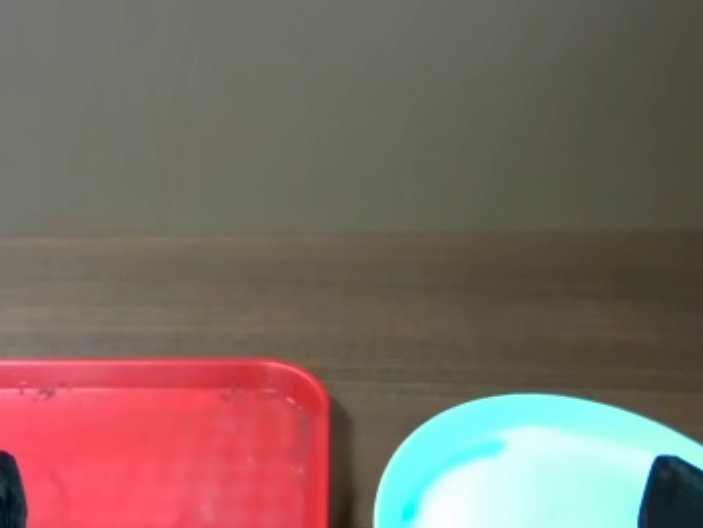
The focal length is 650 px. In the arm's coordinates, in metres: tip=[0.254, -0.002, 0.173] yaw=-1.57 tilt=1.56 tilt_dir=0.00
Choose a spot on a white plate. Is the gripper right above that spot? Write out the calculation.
White plate: at (518, 473)
Where the gripper would land: below the picture
Gap right in the picture: about 0.091 m
Gap up in the picture: about 0.177 m
Picture right, in the arm's axes = (cos(yaw), sin(yaw)) = (cos(-1.57), sin(-1.57)) = (0.001, -1.000)
Picture up, in the arm's axes = (-sin(yaw), cos(yaw)) = (1.000, 0.001)
Move = gap right * picture right + gap up * picture up = 0.091 * (0.001, -1.000) + 0.177 * (1.000, 0.001) = (0.177, -0.091) m
Goal = tip + move = (0.254, -0.002) + (0.177, -0.091) = (0.431, -0.093) m
Length of the move = sqrt(0.177^2 + (-0.091)^2) = 0.199 m
Lined up (within 0.02 m)? 0.199 >= 0.02, so no
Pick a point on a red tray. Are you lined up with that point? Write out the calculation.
Red tray: at (168, 449)
Where the gripper would land: below the picture
Gap right in the picture: about -0.097 m
Gap up in the picture: about 0.210 m
Picture right, in the arm's axes = (cos(yaw), sin(yaw)) = (cos(-1.57), sin(-1.57)) = (0.001, -1.000)
Picture up, in the arm's axes = (-sin(yaw), cos(yaw)) = (1.000, 0.001)
Move = gap right * picture right + gap up * picture up = -0.097 * (0.001, -1.000) + 0.210 * (1.000, 0.001) = (0.210, 0.097) m
Goal = tip + move = (0.254, -0.002) + (0.210, 0.097) = (0.464, 0.095) m
Length of the move = sqrt(0.210^2 + 0.097^2) = 0.231 m
Lined up (within 0.02 m)? 0.231 >= 0.02, so no
